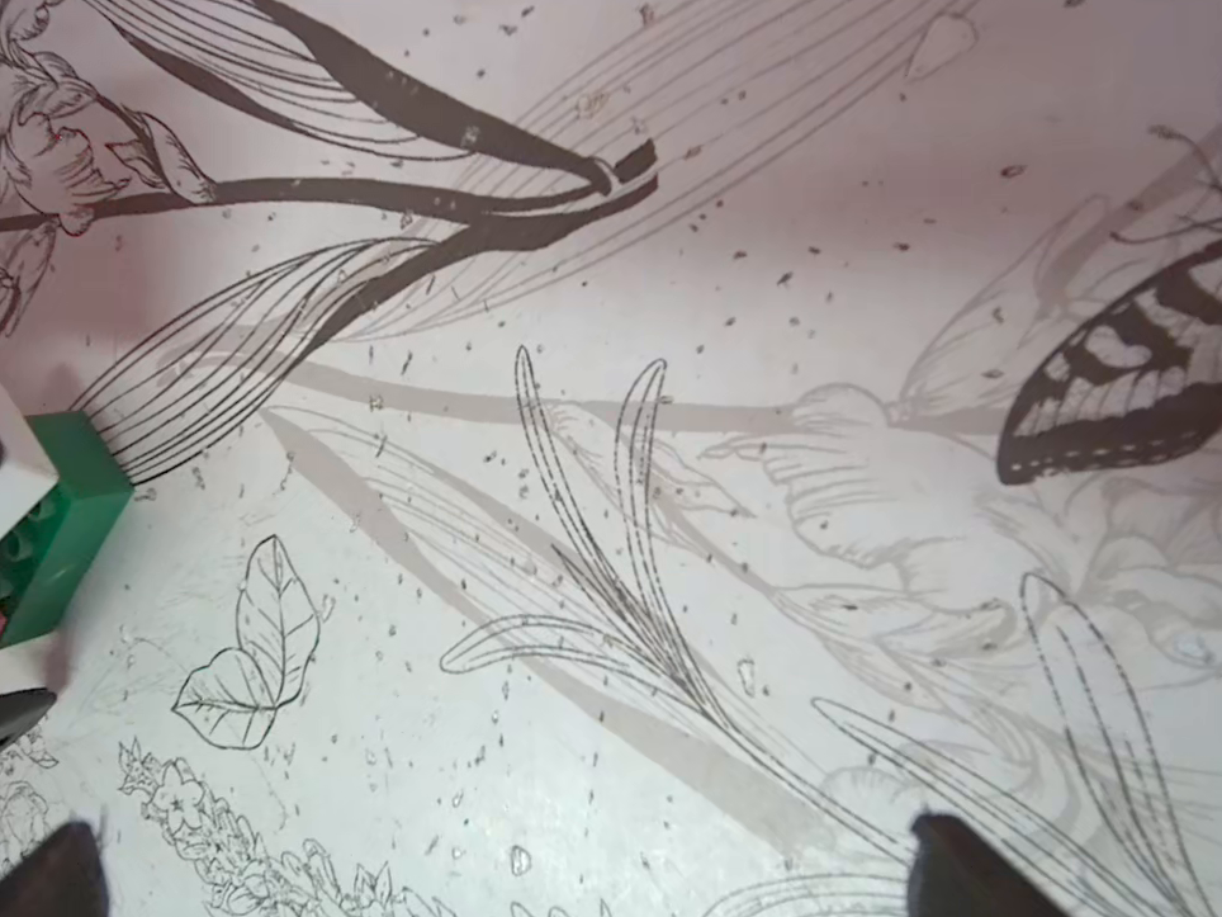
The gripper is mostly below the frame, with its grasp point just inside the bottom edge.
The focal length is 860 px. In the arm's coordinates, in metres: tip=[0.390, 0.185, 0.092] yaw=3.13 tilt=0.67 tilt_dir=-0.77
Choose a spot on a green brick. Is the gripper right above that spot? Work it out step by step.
Green brick: pixel (38, 562)
Going straight down, the gripper lands at: (720, 656)
Offset right in the picture ≈ -0.188 m
Offset up in the picture ≈ 0.000 m
Picture right, in the arm's axes = (cos(yaw), sin(yaw)) = (cos(3.13), sin(3.13)) = (-1.000, 0.012)
Picture up, in the arm's axes = (-sin(yaw), cos(yaw)) = (-0.012, -1.000)
Move = offset right × picture right + offset up × picture up = -0.188 × (-1.000, 0.012) + 0.000 × (-0.012, -1.000) = (0.188, -0.002) m
New position = tip + move = (0.390, 0.185) + (0.188, -0.002) = (0.578, 0.183) m
Length of the move = √(0.188² + (-0.002)²) = 0.188 m
Lined up (within 0.02 m)? 0.188 ≥ 0.02, so no
